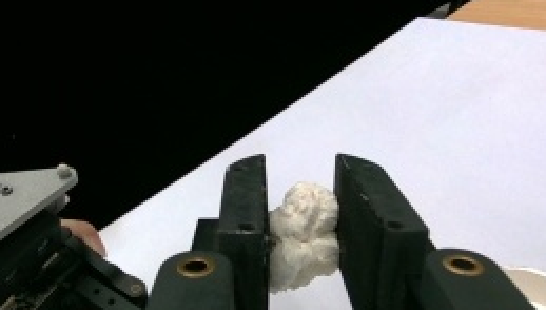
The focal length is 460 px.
Operator: How much is the distance from the point at (515, 169) to the point at (424, 125) in cm?
Robot: Looks like 9.8 centimetres.
Operator: For this image, determine the depth of the point at (494, 230). Measure in cm.
Robot: 28.2 centimetres or so.
Operator: the point at (515, 169) vs the point at (62, 304), which is further away
Robot: The point at (515, 169) sits farther back.
Operator: Along the viewing direction, how far away is the point at (258, 136) in cm?
Robot: Close to 52.7 centimetres.
Operator: I'm trying to tell which is farther from the camera, the point at (454, 302) or the point at (410, 180).
Robot: The point at (410, 180) sits farther back.
Operator: what is distance of the point at (424, 125) to the camera
Measure in cm.
Robot: About 39.8 centimetres.
